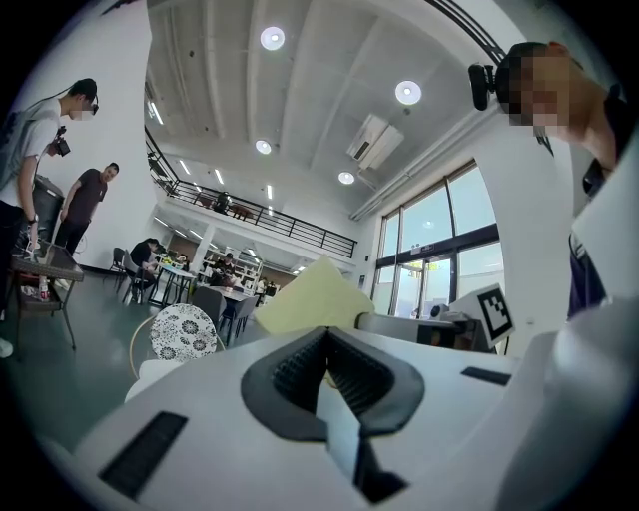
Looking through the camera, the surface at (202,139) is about 12.6 ft away.
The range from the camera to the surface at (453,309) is 0.5 ft.
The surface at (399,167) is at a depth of 12.4 ft.
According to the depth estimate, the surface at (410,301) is 10.0 ft from the camera.
